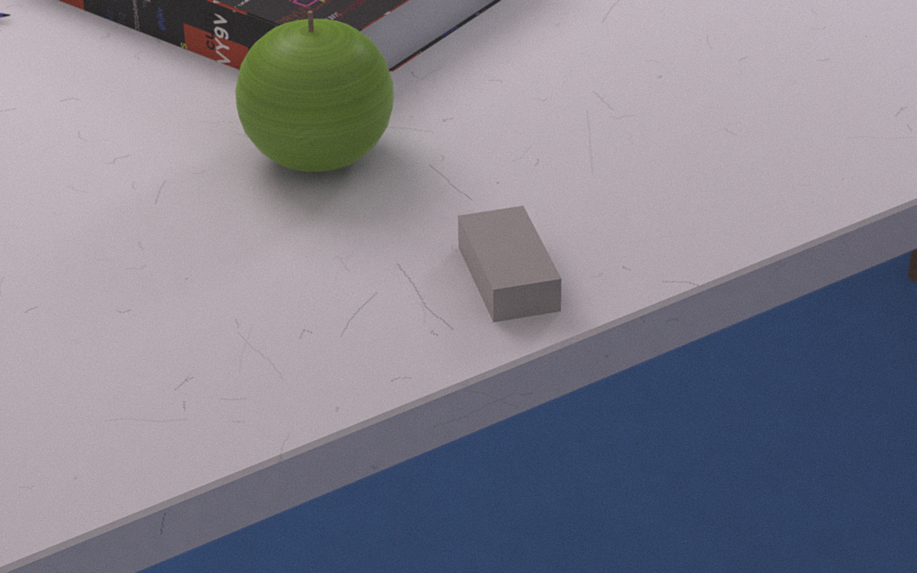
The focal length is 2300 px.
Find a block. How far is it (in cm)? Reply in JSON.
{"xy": [509, 263], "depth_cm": 101.0}
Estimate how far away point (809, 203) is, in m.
1.08
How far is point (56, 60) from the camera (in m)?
1.20
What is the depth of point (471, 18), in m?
1.23
